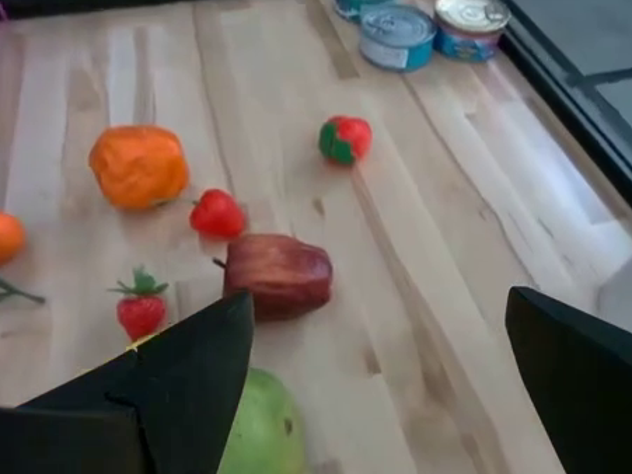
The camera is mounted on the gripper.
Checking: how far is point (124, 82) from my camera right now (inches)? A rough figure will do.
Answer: roughly 20 inches
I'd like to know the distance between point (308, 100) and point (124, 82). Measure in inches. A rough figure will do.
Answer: roughly 8 inches
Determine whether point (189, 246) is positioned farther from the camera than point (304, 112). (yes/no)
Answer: no
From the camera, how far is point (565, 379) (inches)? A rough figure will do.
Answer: roughly 3 inches
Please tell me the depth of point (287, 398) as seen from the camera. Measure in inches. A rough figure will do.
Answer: roughly 11 inches
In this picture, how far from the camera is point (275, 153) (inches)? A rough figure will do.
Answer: roughly 17 inches
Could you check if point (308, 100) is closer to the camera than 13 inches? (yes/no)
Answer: no
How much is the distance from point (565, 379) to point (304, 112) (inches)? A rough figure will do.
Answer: roughly 17 inches
